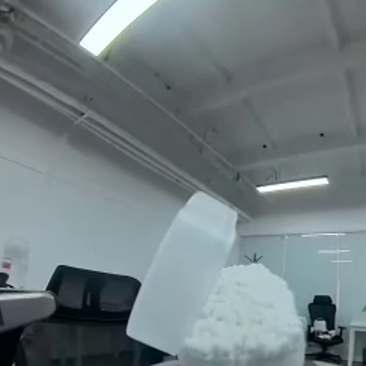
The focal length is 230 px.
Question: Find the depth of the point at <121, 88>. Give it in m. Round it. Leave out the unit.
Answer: 3.21

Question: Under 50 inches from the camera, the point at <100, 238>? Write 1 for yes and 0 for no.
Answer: 0

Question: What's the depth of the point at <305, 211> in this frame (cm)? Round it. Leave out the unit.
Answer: 402

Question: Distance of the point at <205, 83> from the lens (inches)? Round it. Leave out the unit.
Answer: 127

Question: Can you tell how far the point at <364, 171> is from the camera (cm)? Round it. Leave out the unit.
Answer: 347

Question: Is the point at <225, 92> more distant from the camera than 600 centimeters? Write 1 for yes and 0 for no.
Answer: 0

